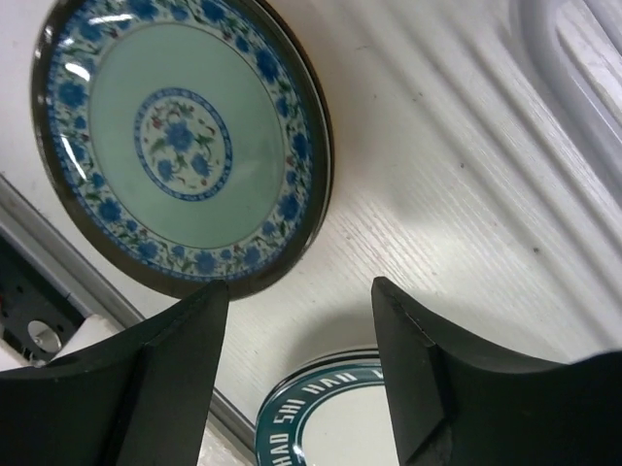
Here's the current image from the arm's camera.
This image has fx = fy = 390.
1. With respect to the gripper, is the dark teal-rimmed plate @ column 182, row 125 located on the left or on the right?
Left
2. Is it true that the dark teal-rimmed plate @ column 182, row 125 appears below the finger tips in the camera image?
No
